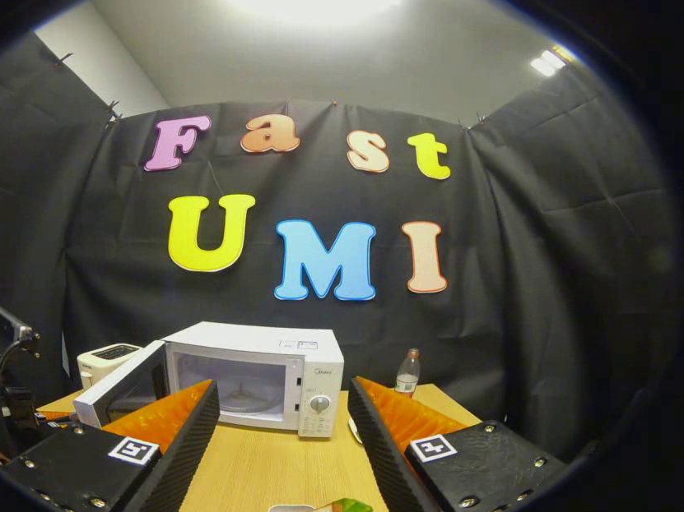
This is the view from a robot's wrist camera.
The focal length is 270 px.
Q1. how far past the point at x=377, y=228 is the point at x=348, y=89, depth-wise
A1. 92 centimetres

Q2. How far into the scene is the point at x=407, y=241, counting from the camera?
A2. 95 centimetres

Q3. What's the depth to the point at x=165, y=199?
A3. 79 centimetres

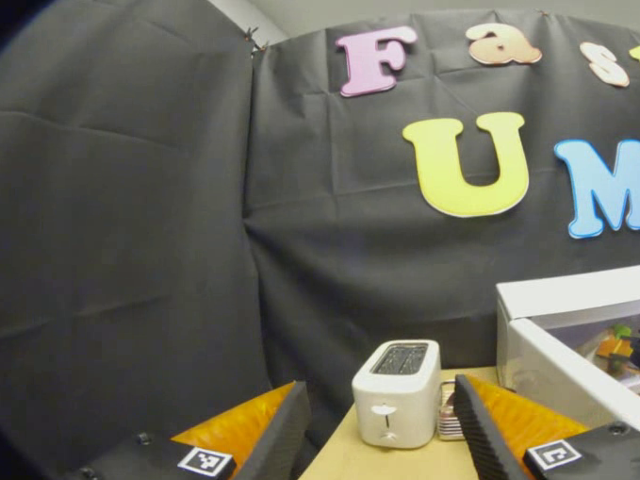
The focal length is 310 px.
Q4. How far into the scene is the point at x=370, y=275, counting from the camera?
A4. 78 centimetres

Q5. What's the depth to the point at x=177, y=355?
A5. 59 centimetres

